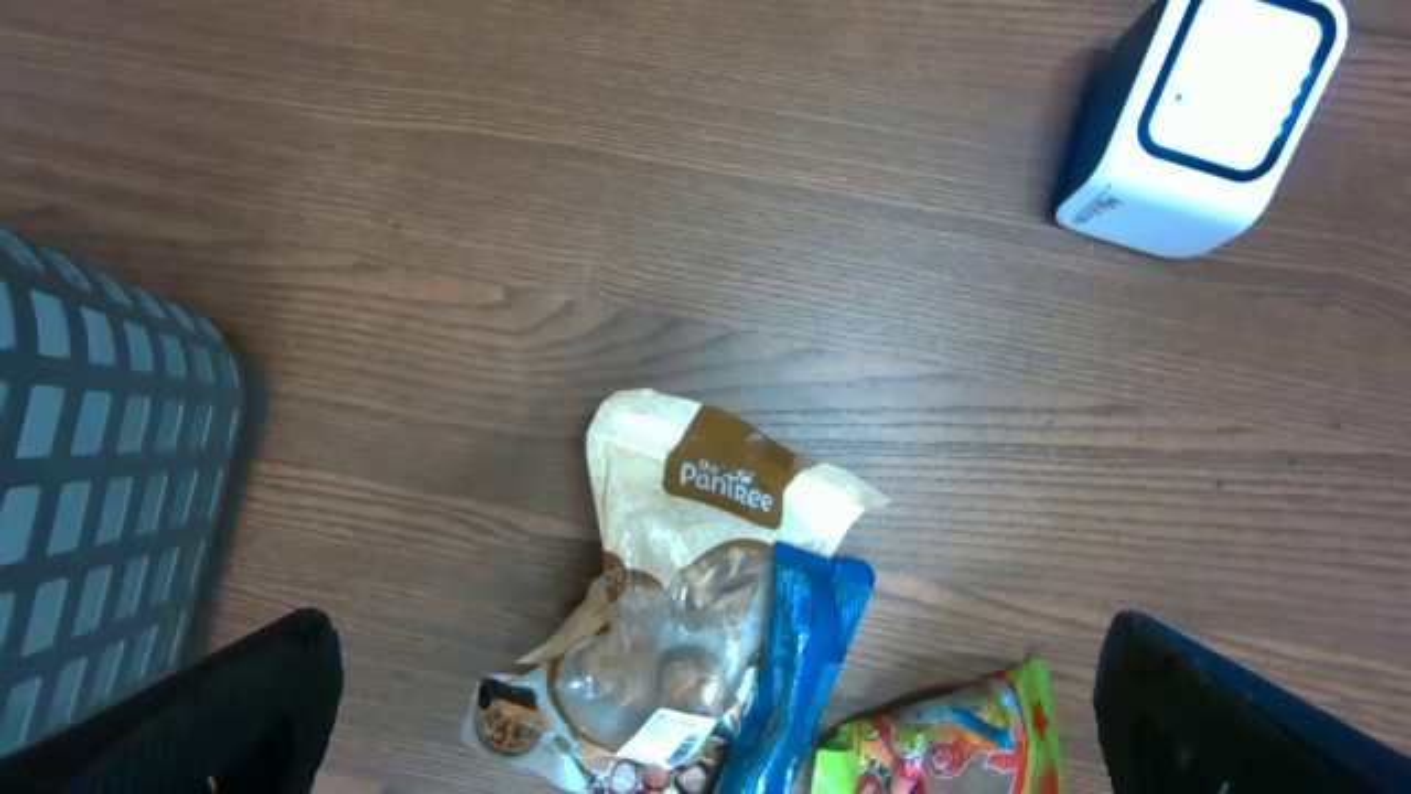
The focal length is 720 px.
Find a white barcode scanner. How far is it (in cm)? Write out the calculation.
Location: (1207, 87)
Opposite edges: (1105, 67), (1290, 157)
Span in pixels = sqrt((1290 - 1105)^2 + (157 - 67)^2) = 206 px
Real span: about 10.4 cm
Depth = focal length * real span / span in pixels = 720 * 10.4 / 206 = 36.3 cm
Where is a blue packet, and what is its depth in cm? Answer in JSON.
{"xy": [821, 585], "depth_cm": 37.8}
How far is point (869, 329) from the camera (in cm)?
41.8
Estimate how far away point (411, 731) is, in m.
0.398
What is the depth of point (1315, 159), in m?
0.431
